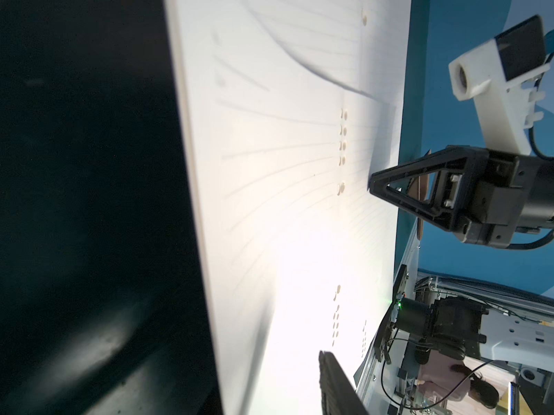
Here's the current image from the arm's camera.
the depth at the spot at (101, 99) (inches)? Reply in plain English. The distance from the camera to the spot at (101, 99) is 2.7 in.
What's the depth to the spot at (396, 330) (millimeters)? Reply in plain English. The spot at (396, 330) is at a depth of 486 mm.
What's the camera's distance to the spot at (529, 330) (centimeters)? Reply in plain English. In this image, the depth of the spot at (529, 330) is roughly 34.1 cm.
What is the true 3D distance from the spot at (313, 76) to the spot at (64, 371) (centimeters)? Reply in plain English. In the real scene, the spot at (313, 76) and the spot at (64, 371) are separated by 13.5 cm, point to point.
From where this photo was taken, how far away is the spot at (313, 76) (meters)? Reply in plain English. The z-distance from the camera to the spot at (313, 76) is 0.109 m.
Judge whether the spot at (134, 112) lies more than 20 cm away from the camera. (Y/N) N.
